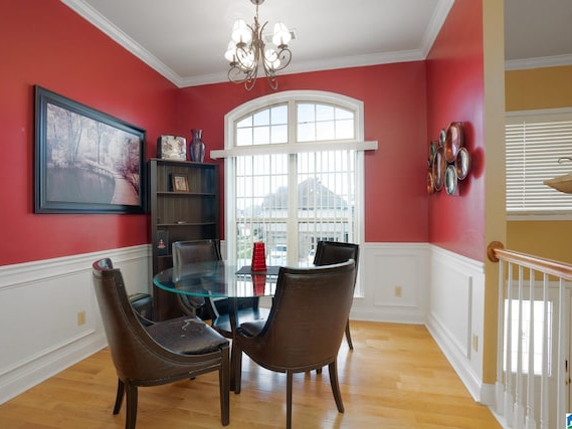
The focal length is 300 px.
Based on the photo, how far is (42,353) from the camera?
216cm

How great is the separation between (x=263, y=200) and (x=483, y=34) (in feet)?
8.38

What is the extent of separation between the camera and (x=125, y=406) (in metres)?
1.88

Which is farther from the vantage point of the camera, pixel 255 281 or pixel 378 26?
pixel 378 26

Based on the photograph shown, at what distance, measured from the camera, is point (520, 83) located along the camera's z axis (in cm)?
337

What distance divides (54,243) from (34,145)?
2.44 feet

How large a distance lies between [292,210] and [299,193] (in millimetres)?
223

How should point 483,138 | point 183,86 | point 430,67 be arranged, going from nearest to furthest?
point 483,138, point 430,67, point 183,86

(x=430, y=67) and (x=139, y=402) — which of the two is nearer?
(x=139, y=402)

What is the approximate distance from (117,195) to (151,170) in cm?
42

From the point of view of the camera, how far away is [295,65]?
3.49m

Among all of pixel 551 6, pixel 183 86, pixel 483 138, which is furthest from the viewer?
pixel 183 86

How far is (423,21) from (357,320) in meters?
3.08

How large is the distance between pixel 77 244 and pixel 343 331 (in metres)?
2.25

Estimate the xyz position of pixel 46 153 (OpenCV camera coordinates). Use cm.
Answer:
(-179, -46, 220)

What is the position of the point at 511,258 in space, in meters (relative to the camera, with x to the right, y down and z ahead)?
(1.27, 0.25, 1.68)

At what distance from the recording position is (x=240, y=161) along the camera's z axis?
12.2 ft

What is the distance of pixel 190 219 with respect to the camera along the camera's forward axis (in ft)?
11.8

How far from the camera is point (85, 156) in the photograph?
253 centimetres

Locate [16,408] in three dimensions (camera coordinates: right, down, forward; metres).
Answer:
(-1.69, 1.22, 1.85)

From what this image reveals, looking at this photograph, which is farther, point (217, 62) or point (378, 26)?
point (217, 62)

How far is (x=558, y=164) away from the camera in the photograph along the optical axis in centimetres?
332

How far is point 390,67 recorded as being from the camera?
10.9 ft
